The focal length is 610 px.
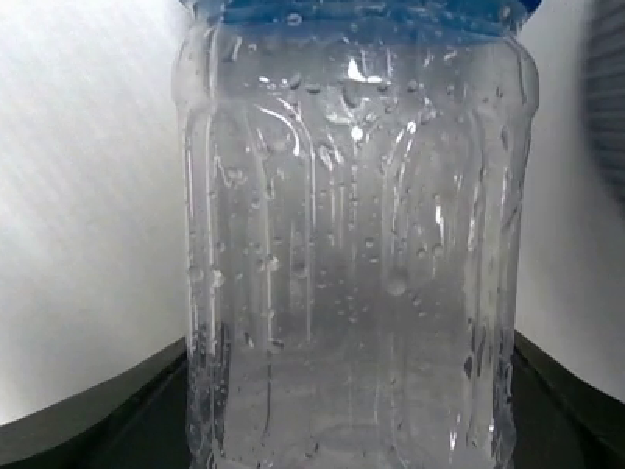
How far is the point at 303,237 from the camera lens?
9.3 centimetres

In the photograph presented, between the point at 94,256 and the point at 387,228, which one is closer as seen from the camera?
the point at 387,228

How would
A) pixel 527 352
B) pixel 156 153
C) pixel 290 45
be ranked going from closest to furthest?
pixel 290 45 → pixel 527 352 → pixel 156 153

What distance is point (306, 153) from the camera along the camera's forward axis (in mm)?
91

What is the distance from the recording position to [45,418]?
3.61 inches

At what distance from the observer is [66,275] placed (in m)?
0.15

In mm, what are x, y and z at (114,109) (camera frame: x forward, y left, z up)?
(143, 43, 27)

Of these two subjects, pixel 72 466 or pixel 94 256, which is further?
pixel 94 256

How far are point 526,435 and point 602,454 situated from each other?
0.118 feet

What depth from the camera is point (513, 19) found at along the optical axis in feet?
0.30

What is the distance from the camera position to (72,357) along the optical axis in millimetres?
152

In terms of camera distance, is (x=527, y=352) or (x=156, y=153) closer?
(x=527, y=352)

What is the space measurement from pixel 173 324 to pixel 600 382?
11.2 centimetres

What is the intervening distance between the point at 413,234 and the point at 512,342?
0.162ft

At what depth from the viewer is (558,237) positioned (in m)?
0.15

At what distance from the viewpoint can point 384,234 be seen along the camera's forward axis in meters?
0.09

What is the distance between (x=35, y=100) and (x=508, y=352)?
11.6 centimetres

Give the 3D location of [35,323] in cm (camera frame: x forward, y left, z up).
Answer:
(15.1, 6.5, -2.1)

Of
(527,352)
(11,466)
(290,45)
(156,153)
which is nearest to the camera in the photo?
(11,466)

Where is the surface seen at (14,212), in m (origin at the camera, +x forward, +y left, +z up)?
(0.147, 0.067, 0.005)

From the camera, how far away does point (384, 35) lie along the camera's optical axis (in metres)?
0.09

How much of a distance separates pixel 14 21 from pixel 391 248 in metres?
0.10

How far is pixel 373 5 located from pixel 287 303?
0.147 feet
